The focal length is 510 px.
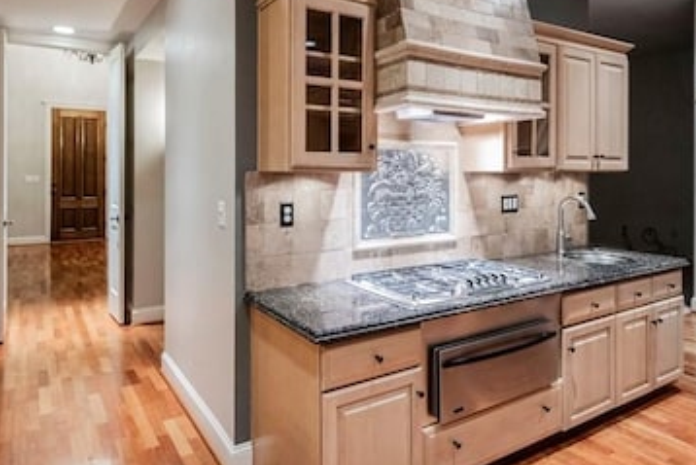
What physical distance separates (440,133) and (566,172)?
123 centimetres

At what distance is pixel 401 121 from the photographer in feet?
9.21

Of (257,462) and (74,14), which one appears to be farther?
(74,14)

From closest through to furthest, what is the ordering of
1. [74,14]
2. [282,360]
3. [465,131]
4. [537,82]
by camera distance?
[282,360], [537,82], [465,131], [74,14]

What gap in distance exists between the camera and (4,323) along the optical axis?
415 cm

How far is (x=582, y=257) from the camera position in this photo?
3470mm

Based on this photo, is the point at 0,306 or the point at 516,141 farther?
the point at 0,306

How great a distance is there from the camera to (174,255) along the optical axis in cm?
322

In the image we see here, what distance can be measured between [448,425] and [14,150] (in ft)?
30.2

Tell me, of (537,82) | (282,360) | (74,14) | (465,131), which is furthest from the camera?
(74,14)

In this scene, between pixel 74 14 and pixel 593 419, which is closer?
pixel 593 419

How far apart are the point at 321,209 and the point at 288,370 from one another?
80cm

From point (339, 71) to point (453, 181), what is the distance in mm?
1148

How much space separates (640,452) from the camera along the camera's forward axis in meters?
2.83

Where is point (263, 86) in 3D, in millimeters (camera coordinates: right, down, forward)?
(-395, -681, 2290)

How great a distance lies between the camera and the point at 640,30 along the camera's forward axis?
6.10m

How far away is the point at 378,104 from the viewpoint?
7.74 feet

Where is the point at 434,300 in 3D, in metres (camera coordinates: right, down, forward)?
(0.36, 0.28, 2.28)

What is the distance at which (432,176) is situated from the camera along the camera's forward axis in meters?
3.00

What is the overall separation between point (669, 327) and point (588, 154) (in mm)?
1166

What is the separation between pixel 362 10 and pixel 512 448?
2144mm

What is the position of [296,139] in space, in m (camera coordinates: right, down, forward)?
(-0.22, -0.41, 2.16)

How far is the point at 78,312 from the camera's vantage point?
506 cm
